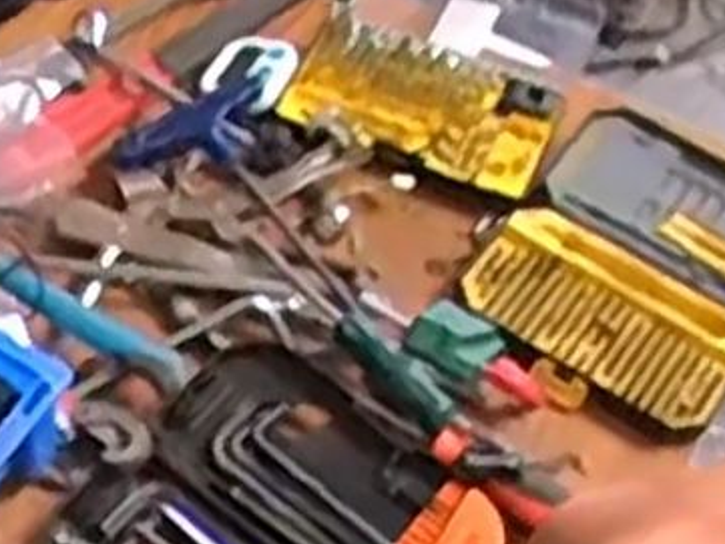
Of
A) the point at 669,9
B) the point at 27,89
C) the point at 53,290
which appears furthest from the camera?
the point at 669,9

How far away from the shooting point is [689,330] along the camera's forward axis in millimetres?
1095

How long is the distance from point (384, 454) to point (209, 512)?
0.371 ft

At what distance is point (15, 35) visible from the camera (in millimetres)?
1114

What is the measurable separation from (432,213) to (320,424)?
0.674 feet

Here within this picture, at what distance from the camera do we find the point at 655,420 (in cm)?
103.3

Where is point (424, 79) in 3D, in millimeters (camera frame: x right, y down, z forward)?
(46, -143, 1177)

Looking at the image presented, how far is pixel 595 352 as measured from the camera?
1062 mm

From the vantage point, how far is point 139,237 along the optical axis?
1068 mm

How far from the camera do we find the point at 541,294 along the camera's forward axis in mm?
1087

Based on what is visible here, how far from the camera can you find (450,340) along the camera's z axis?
1.029 metres

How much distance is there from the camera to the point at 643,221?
3.644ft

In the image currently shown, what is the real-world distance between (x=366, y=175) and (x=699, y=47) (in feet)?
5.175

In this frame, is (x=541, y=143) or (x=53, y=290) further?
(x=541, y=143)

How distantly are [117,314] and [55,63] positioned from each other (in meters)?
0.189

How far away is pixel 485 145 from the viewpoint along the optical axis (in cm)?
116.4

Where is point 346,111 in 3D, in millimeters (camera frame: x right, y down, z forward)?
(-12, -117, 1152)

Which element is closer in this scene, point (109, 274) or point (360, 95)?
point (109, 274)

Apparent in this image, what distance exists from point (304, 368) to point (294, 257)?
0.103 metres

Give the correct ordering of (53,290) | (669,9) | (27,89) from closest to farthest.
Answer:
(53,290), (27,89), (669,9)

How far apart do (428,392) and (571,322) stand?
12.5 centimetres

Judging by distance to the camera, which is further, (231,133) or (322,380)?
(231,133)

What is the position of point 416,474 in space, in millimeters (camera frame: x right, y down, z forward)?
(33, 123, 972)
